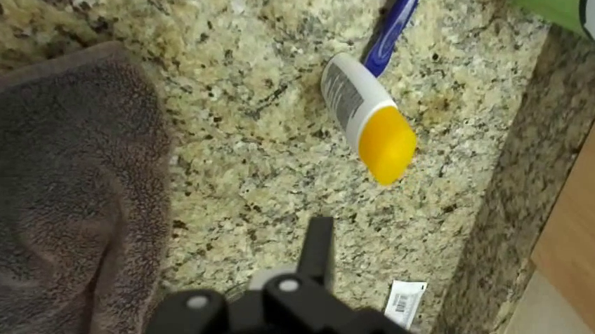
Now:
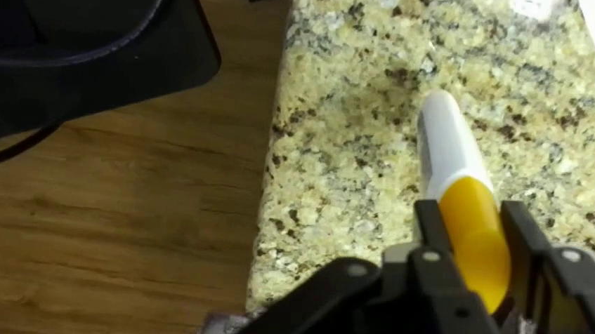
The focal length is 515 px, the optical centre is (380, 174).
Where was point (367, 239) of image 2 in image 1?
out of view
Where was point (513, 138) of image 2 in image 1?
out of view
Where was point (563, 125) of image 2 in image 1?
out of view
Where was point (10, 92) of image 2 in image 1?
out of view
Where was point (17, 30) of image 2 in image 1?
out of view
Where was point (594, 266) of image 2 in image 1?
on the gripper
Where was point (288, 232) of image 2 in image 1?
out of view
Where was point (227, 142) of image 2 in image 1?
out of view
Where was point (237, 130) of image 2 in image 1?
out of view
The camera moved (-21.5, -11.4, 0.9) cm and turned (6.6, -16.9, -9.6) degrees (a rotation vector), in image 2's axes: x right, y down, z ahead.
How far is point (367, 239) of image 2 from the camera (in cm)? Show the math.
In image 1: out of view, so can't triangulate
Depth ≈ 33.8 cm
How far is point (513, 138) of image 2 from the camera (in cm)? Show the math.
In image 1: out of view, so can't triangulate
Depth ≈ 30.7 cm
